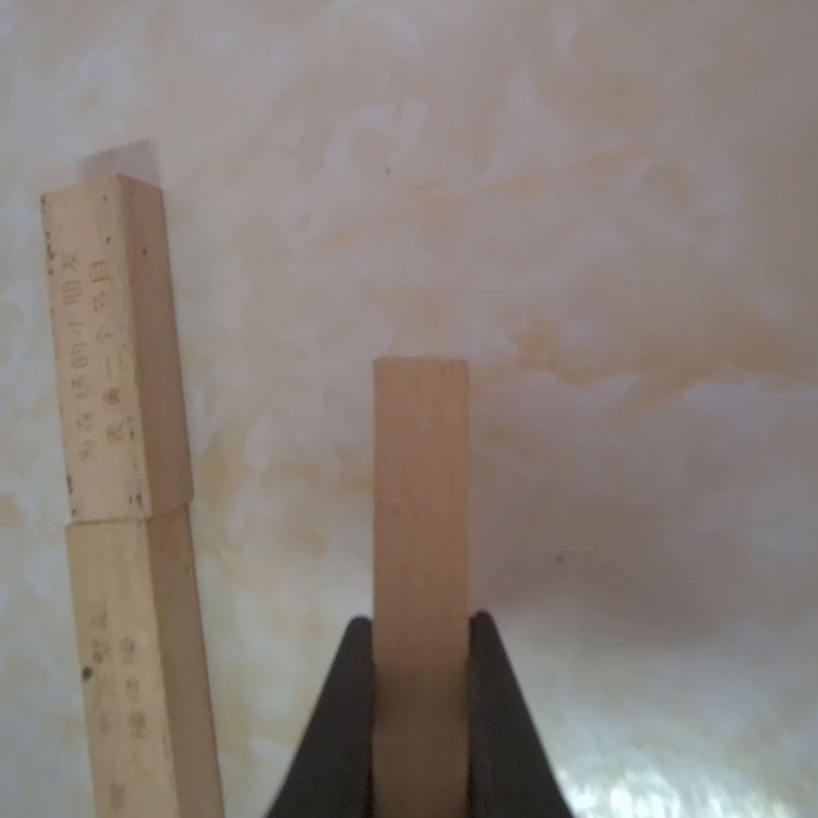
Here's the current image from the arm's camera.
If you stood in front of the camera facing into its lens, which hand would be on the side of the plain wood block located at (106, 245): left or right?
right
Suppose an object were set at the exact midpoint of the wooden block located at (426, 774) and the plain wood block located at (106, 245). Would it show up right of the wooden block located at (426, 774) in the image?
no
